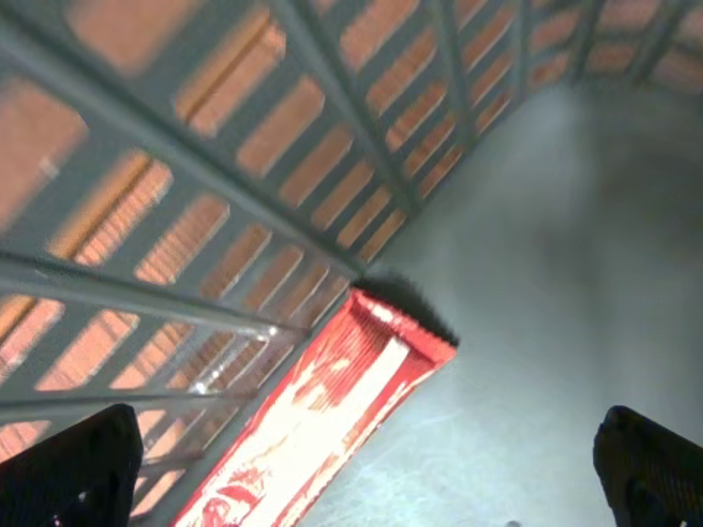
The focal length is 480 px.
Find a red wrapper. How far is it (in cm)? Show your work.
Pixel: (374, 353)
Edges: (266, 399), (346, 461)
Size in the image = √((346 − 266)² + (461 − 399)²) = 101 px
Actual size ≈ 4.4 cm
Distance from the camera = focal length × actual size ÷ size in the image = 480 × 4.4 ÷ 101 = 20.9 cm
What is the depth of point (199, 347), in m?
0.15
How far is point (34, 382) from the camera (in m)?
0.11
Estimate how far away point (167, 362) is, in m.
0.15
